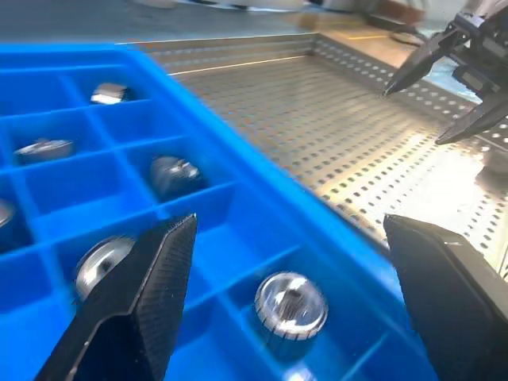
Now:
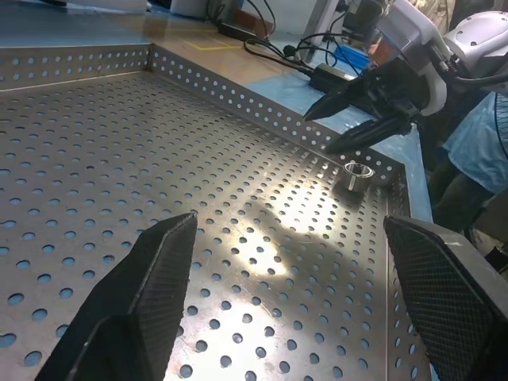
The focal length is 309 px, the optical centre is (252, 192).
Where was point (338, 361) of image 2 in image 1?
hidden
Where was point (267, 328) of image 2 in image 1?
hidden
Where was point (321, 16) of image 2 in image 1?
out of view
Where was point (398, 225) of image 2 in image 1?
on the gripper
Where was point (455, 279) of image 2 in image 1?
on the gripper
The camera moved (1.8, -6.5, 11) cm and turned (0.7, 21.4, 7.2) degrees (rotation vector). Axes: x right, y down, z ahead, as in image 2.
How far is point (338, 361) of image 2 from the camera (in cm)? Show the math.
Match in image 1: hidden, so can't triangulate
Depth by eye ≈ 17.7 cm
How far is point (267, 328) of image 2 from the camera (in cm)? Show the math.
Match in image 1: hidden, so can't triangulate
Depth by eye ≈ 18.0 cm
